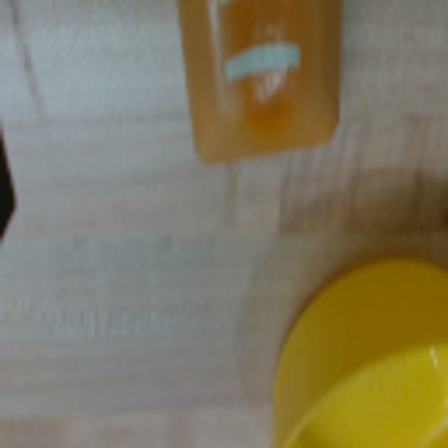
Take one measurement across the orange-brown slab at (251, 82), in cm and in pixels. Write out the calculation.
Physical size ≈ 4.3 cm
Opposite edges: (187, 82), (337, 82)
Size in the image = 337 − 187 = 150 px
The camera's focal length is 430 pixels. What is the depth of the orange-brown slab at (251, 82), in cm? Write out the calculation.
Depth = focal length × physical size / size in the image = 430 × 4.3 / 150 = 12.3 cm
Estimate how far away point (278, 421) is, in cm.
16.3
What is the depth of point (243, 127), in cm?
12.4
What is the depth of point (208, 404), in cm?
20.1
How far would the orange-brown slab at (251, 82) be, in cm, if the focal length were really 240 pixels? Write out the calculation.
Depth = focal length × physical size / size in the image = 240 × 4.3 / 150 = 6.9 cm
